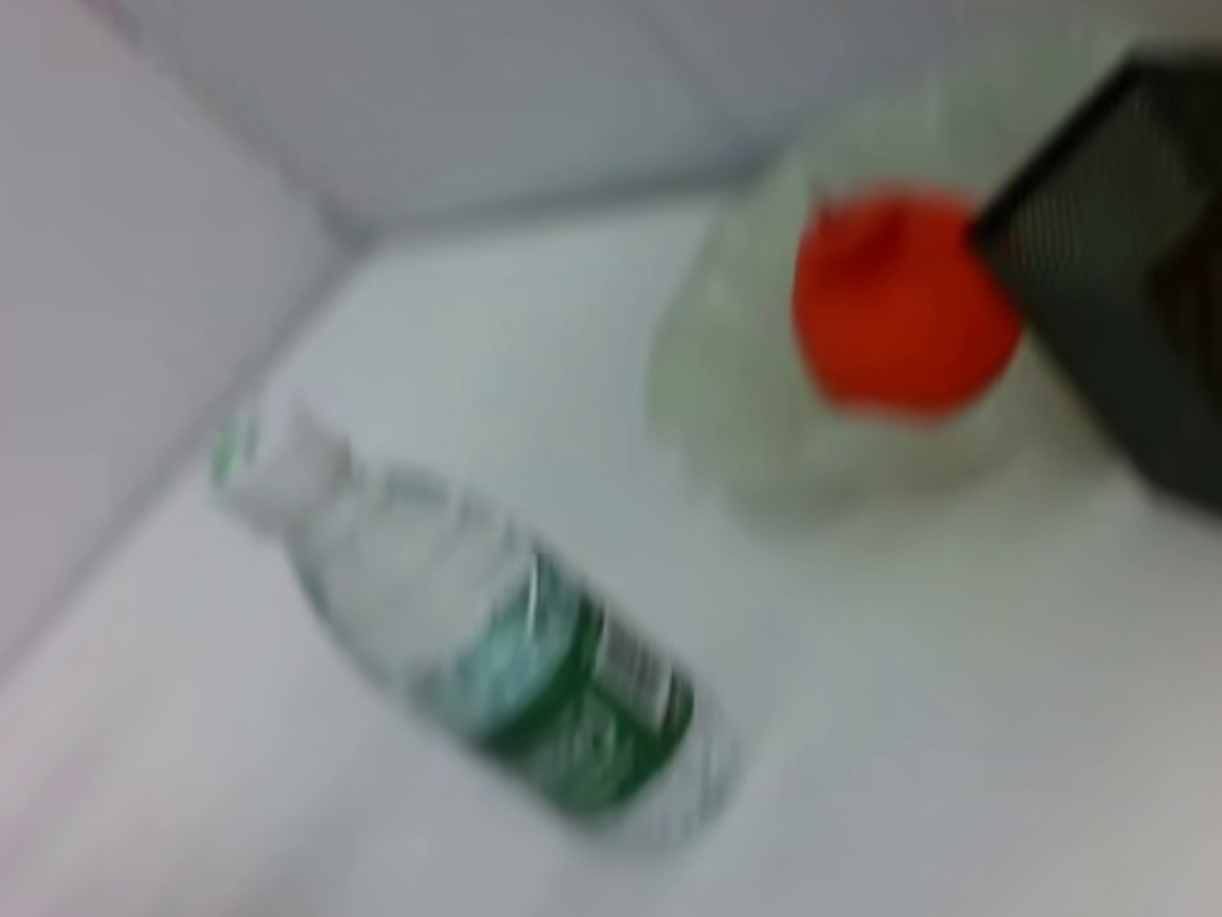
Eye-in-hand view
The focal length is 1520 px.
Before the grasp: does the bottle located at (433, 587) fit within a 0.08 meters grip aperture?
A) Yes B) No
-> A
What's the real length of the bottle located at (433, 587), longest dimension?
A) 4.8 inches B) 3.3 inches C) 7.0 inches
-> C
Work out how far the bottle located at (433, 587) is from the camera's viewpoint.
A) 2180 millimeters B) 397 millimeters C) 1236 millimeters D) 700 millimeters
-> B
